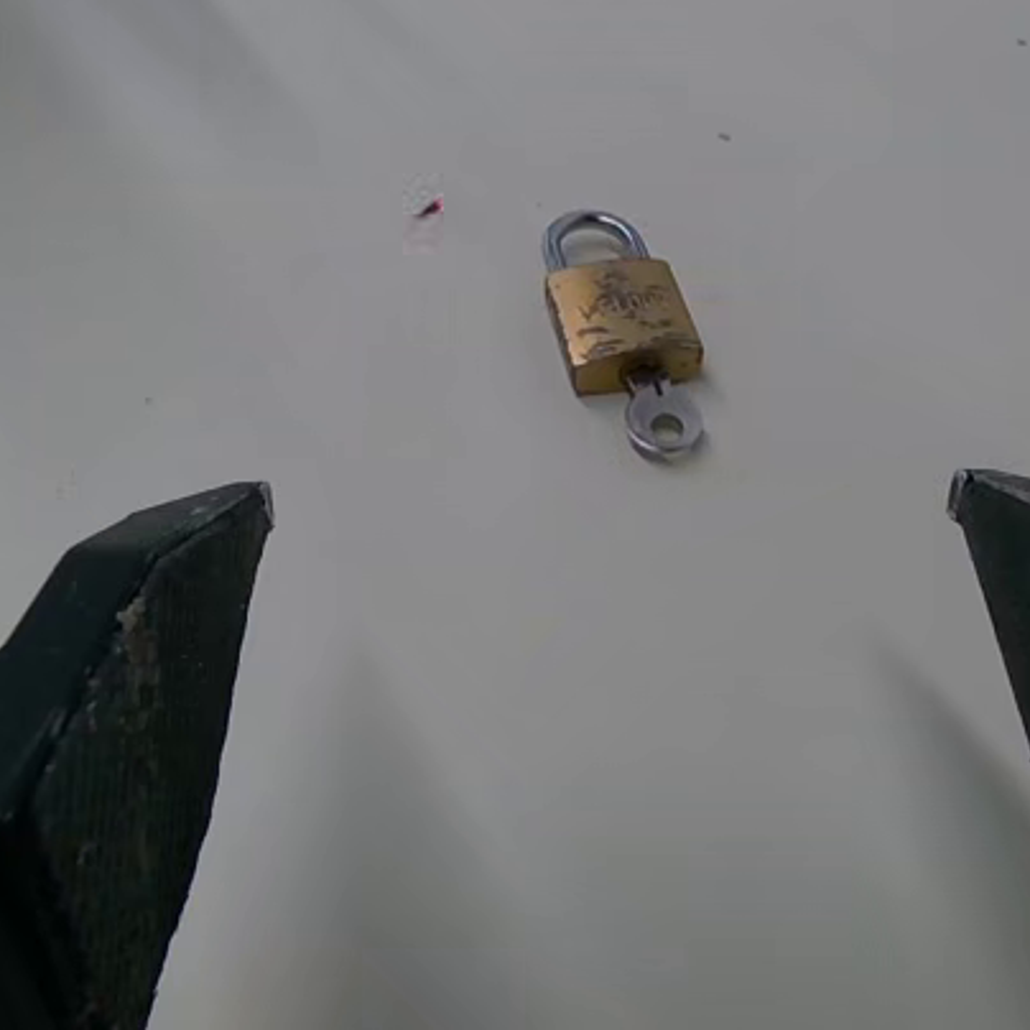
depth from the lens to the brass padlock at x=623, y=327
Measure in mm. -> 179
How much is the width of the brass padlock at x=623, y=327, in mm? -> 24
